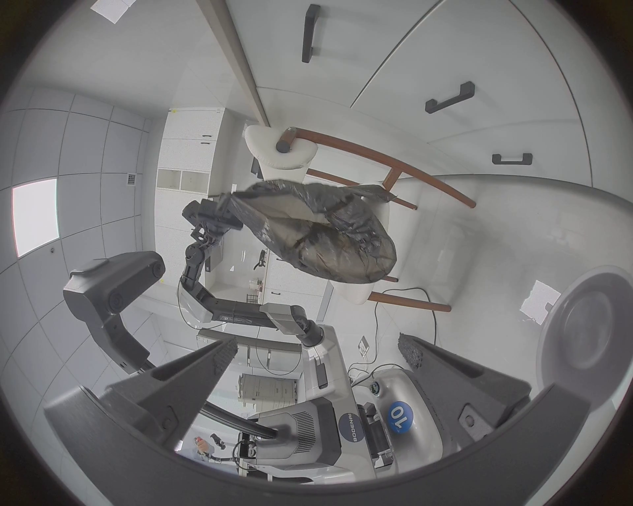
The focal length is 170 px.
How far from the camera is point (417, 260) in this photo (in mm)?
773

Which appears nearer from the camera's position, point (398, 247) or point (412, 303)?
point (412, 303)

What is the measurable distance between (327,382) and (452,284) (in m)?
0.57

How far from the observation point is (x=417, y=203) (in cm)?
82.7

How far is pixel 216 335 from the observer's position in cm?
206.1

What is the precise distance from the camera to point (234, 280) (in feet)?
7.17

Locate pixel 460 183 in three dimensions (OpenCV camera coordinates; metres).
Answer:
(0.601, -0.290, 0.556)

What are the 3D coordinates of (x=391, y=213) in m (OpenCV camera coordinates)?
(0.493, -0.266, 1.071)

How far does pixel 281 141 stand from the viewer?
29.1 centimetres

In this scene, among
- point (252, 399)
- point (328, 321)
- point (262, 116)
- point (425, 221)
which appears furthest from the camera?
point (252, 399)

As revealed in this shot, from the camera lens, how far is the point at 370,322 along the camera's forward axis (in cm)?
106.9

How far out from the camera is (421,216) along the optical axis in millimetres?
786

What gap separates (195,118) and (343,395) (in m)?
2.42

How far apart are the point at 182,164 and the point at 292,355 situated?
2808mm

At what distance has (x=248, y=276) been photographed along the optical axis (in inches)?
85.56

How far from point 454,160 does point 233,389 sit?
14.919 feet

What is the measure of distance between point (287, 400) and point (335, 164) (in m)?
3.58

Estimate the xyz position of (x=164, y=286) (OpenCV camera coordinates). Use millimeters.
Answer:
(-2179, 473, 1902)

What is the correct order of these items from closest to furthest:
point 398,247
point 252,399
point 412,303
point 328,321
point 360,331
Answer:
point 412,303, point 398,247, point 360,331, point 328,321, point 252,399

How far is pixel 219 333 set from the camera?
2.11 metres

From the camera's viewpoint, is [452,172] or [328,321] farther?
[328,321]

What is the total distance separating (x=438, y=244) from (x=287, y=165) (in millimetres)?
698
